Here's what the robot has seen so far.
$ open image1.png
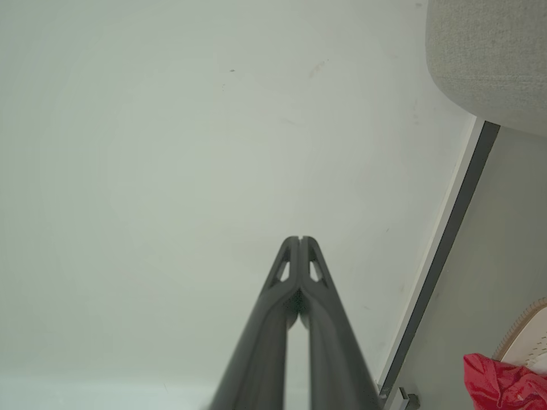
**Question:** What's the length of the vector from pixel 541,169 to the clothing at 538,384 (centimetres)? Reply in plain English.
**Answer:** Looks like 38.5 centimeters.

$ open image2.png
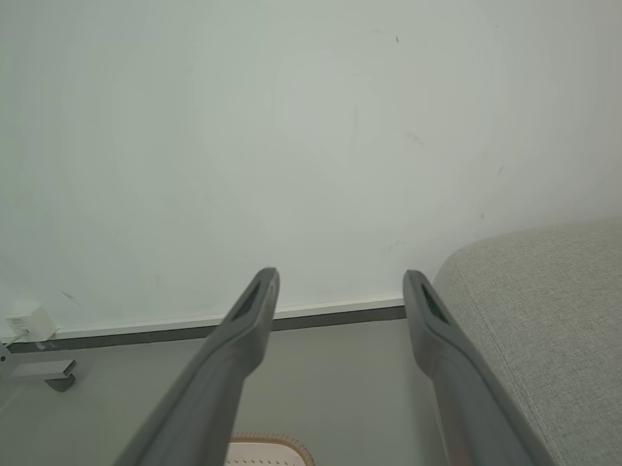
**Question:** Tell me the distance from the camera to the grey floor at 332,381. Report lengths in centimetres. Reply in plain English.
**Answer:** I'd say 65.0 centimeters.

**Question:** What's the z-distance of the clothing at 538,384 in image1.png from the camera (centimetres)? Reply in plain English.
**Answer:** Its depth is about 30.8 centimeters.

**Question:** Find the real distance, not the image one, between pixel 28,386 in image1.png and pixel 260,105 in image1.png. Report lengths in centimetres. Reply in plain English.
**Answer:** Approximately 127.1 centimeters.

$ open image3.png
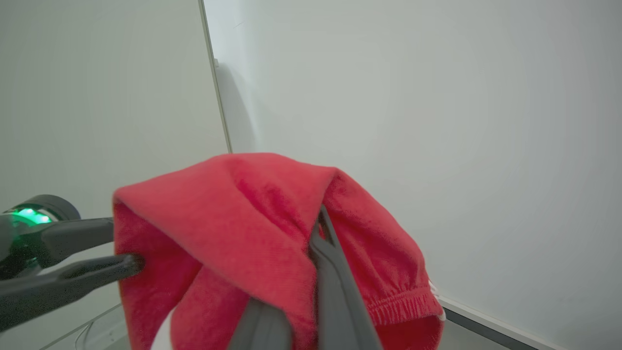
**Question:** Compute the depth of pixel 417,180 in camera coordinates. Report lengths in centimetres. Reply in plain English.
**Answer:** The depth is 60.1 centimeters.

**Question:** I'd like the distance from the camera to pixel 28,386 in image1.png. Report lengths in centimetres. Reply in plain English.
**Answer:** Roughly 98.7 centimeters.

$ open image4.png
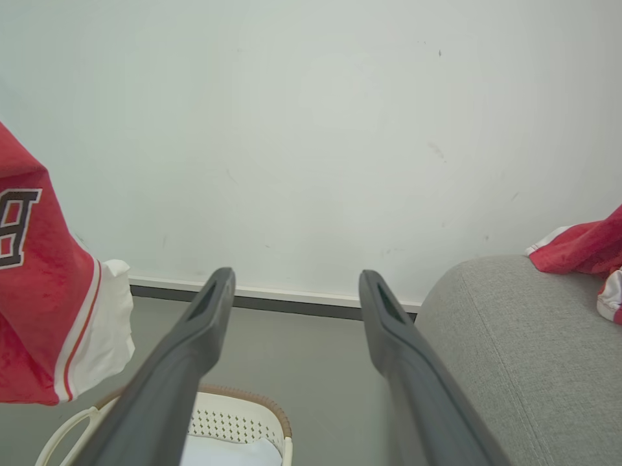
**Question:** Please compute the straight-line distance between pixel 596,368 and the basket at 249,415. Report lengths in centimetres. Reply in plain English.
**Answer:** Somewhere around 41.9 centimeters.

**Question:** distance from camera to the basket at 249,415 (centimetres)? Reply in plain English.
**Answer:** Its depth is about 45.3 centimeters.

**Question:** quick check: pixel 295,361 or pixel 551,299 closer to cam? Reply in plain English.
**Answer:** Pixel 551,299, by the look of it.

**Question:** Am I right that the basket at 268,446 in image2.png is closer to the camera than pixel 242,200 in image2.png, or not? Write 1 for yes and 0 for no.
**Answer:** 1

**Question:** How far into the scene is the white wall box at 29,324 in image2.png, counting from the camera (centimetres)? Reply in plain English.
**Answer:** Estimated at 86.2 centimeters.

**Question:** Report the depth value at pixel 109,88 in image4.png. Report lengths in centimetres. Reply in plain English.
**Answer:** Close to 66.6 centimeters.

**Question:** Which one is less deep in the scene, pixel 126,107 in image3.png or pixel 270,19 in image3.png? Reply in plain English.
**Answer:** Pretty sure it's pixel 126,107 in image3.png.

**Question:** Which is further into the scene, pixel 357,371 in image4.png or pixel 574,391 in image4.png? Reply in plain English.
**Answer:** Looks like pixel 357,371 in image4.png.

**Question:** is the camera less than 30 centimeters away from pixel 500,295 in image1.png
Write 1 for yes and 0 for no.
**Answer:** 0

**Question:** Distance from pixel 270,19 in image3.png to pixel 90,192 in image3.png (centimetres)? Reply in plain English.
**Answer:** About 69.3 centimeters apart.

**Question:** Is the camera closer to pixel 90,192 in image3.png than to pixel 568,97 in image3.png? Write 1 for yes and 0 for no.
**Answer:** 0

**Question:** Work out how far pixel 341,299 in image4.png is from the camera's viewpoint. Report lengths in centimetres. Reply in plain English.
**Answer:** The camera is 78.5 centimeters from pixel 341,299 in image4.png.

